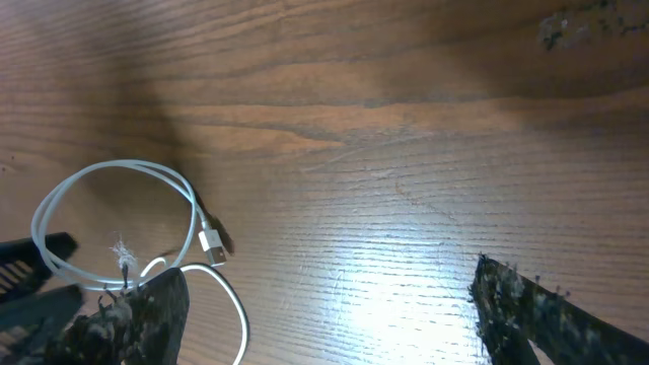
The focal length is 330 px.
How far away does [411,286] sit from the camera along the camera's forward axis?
0.19m

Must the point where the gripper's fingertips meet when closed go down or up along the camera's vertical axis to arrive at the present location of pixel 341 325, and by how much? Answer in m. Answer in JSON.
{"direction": "down", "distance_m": 0.058}

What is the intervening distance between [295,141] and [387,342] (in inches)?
5.31

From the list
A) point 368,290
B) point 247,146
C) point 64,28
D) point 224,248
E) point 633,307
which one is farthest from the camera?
point 64,28

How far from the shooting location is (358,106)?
18.6 cm

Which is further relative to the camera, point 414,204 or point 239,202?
point 239,202

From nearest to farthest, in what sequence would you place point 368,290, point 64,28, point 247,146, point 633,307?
point 633,307 < point 368,290 < point 247,146 < point 64,28

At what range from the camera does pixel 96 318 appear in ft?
0.21

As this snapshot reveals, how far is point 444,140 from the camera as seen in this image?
0.17 metres

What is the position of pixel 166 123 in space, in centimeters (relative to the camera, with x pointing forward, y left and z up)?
(24.8, 11.7, 4.4)

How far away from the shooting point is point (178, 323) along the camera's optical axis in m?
0.09

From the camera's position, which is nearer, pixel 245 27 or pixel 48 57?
pixel 245 27

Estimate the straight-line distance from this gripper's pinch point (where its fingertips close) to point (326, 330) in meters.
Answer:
0.14

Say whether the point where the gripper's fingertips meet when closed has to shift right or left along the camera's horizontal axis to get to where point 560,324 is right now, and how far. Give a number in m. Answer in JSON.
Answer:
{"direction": "right", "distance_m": 0.045}

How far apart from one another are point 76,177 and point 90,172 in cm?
2.3

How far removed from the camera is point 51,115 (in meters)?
0.31

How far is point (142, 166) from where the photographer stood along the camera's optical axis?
0.27m

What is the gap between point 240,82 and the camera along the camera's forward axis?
0.22m

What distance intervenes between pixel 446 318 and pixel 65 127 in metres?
0.35

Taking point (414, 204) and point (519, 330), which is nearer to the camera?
point (519, 330)

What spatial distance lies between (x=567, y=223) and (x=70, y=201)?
0.39m

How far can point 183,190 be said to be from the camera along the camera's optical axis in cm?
25.0

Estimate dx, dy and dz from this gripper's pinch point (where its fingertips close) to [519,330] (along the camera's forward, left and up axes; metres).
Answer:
(-0.020, -0.045, 0.001)

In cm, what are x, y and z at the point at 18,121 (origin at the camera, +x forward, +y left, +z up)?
(33.1, 30.7, 6.1)

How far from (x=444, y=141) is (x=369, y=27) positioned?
0.07 meters

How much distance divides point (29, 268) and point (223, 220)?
0.12m

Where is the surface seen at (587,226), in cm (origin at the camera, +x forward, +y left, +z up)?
(15.0, -12.2, -2.1)
